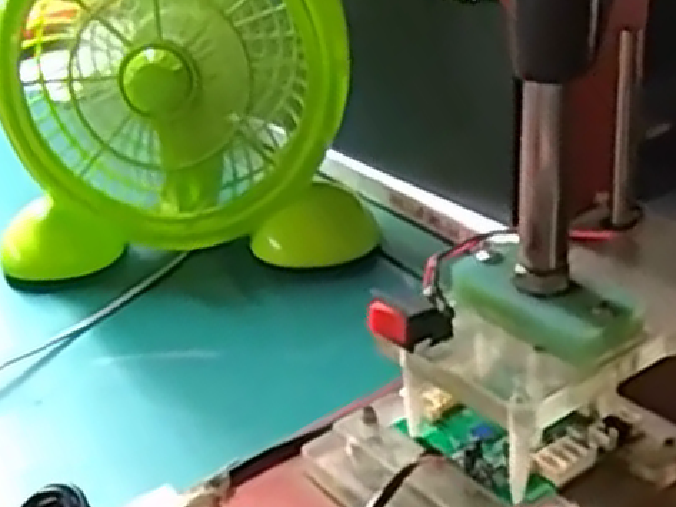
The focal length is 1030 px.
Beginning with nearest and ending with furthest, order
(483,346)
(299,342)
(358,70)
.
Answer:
(483,346), (299,342), (358,70)

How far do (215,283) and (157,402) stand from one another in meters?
0.105

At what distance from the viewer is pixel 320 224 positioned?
0.709m

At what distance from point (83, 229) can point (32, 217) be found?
0.125 feet

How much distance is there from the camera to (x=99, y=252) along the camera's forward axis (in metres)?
0.716

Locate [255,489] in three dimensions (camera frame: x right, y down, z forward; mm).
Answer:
(-30, 85, 377)

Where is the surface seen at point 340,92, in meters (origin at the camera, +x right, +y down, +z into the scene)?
(0.001, -0.104, 0.666)

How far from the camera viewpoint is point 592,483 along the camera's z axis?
0.343m

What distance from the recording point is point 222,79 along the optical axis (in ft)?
2.117

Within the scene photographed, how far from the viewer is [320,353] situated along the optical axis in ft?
2.043

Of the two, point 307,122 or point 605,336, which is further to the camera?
point 307,122

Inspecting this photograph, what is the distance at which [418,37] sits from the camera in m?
0.694

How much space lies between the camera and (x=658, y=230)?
412mm

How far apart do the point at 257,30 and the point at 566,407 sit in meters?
0.508

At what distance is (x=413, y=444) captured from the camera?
0.360m

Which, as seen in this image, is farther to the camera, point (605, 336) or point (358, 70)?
point (358, 70)

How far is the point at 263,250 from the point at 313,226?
0.039 meters

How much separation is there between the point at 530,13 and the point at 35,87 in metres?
0.488

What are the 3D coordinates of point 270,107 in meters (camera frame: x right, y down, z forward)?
(-0.052, -0.112, 0.787)

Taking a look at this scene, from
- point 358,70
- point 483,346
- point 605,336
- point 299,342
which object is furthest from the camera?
point 358,70

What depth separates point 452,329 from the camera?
351 millimetres
